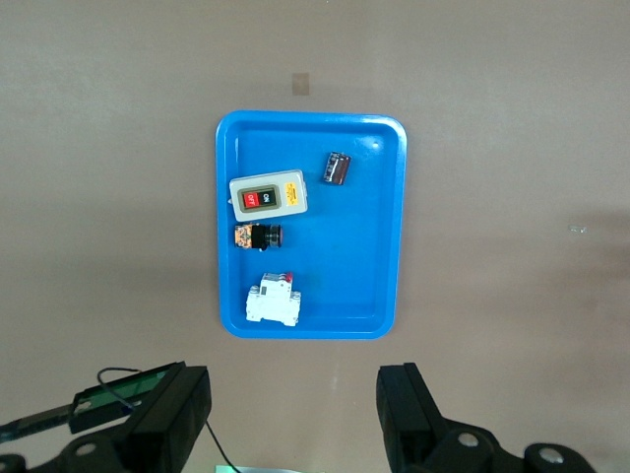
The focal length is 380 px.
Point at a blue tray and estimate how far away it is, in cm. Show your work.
Pixel: (340, 250)
Opposite edges: (305, 338), (312, 112)
Span in pixels = √((312 − 305)² + (338 − 112)²) = 226 px
Actual span ≈ 33.0 cm
Distance from the camera = focal length × actual span ÷ span in pixels = 380 × 33.0 ÷ 226 = 55.5 cm
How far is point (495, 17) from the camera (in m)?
0.520
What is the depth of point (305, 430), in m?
0.656
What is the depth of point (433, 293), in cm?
60.7
